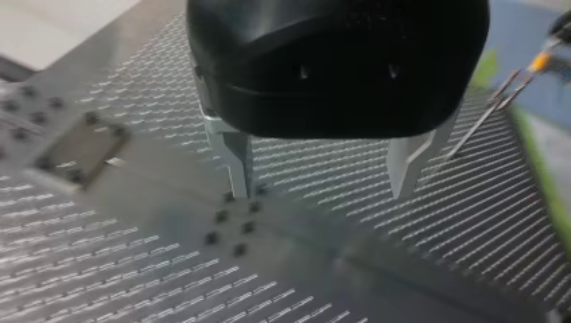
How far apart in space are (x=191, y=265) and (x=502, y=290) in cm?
39.6

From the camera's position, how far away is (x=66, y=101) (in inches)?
17.78

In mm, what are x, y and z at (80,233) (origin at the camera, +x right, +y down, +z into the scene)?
(-180, 51, 352)

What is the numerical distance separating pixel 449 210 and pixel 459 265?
0.100m

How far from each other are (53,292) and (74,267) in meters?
0.026

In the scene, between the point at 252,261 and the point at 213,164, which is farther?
the point at 213,164

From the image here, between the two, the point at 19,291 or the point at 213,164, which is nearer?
the point at 19,291

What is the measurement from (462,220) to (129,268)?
458mm

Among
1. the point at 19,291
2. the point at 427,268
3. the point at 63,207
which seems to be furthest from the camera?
the point at 427,268

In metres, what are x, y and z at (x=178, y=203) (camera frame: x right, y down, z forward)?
(-0.113, 0.030, 0.415)

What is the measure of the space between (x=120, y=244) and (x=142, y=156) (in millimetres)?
112

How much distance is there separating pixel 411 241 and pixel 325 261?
0.459ft

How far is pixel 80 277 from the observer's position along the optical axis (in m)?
0.326

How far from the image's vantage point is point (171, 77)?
557 millimetres

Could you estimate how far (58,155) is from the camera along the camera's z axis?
1.304ft

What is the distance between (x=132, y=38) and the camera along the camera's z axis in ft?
1.920

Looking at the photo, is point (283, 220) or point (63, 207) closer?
point (63, 207)

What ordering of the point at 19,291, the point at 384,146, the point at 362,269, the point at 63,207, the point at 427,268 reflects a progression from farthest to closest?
the point at 384,146 > the point at 427,268 > the point at 362,269 > the point at 63,207 > the point at 19,291

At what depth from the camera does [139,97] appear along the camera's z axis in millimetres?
503

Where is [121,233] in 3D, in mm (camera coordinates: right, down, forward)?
(-151, 53, 367)

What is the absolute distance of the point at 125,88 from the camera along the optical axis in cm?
50.5

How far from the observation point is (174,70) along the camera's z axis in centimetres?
57.1

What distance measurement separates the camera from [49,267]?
0.323 m
